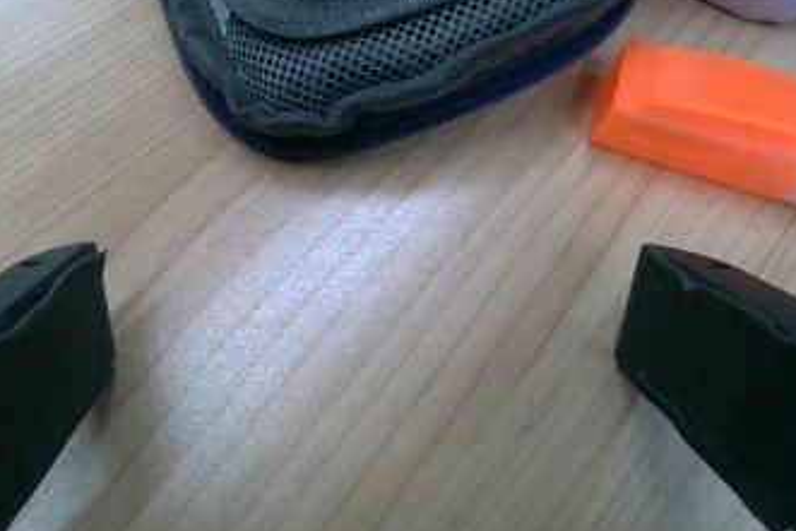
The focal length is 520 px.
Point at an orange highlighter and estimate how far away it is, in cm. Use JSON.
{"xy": [710, 121], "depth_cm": 10.2}
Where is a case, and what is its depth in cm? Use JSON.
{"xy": [388, 44], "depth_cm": 10.2}
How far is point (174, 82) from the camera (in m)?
0.121
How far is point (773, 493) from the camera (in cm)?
6.2
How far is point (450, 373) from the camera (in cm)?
9.6
